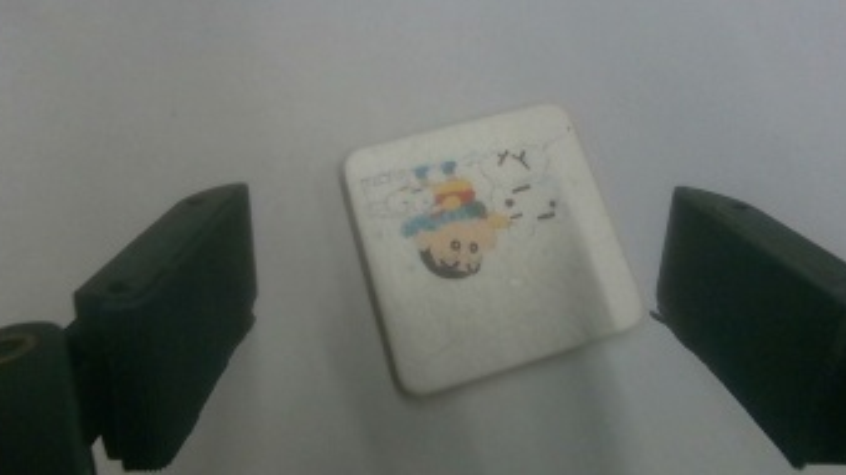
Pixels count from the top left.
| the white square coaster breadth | 5.8 cm |
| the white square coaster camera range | 12.7 cm |
